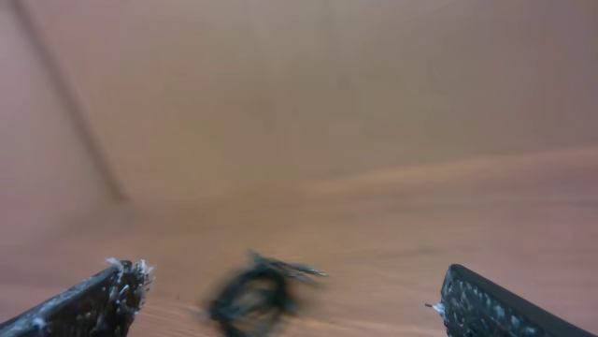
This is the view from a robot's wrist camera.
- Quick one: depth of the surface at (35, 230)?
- Approximately 843 mm
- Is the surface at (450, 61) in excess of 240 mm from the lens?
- Yes
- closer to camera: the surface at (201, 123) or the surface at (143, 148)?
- The surface at (201, 123)
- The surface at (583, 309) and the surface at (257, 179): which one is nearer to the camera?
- The surface at (583, 309)
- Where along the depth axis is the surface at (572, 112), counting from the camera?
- Approximately 482 mm
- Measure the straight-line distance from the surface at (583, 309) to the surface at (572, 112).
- Approximately 364 mm
